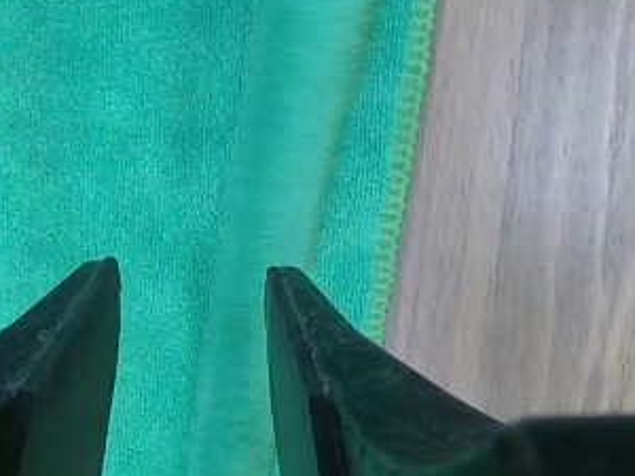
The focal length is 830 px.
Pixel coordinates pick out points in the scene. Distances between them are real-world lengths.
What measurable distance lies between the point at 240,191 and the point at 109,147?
3.5 cm

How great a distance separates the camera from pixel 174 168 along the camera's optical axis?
0.679 feet

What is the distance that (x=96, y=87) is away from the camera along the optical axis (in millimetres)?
200

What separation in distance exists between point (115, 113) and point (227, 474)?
0.355 ft

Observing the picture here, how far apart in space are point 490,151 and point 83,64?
0.334 ft

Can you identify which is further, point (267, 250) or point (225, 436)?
point (225, 436)

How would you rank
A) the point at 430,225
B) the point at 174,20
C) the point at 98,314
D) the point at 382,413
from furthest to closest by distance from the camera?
the point at 430,225, the point at 174,20, the point at 98,314, the point at 382,413

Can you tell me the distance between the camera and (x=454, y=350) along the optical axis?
22.7 cm

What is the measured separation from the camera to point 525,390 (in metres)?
0.230

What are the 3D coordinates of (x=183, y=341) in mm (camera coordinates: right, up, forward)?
(-37, -28, 224)

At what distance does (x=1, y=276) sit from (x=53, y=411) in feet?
0.443

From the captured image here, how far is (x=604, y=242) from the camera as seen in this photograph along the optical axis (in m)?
0.214

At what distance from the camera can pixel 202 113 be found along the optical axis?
0.202 metres

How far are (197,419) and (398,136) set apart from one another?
97 mm

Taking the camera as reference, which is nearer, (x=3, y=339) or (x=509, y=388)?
(x=3, y=339)

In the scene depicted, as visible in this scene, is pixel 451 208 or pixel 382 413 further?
pixel 451 208

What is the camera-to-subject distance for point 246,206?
21.0cm

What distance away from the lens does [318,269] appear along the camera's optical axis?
0.216m

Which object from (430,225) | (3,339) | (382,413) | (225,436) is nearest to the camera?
(382,413)

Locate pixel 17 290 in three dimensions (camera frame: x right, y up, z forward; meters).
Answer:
(-0.083, -0.015, 0.222)

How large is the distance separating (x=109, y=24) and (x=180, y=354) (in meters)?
0.090

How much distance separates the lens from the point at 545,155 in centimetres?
20.7

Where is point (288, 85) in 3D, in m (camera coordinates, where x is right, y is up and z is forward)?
(-0.007, 0.037, 0.198)
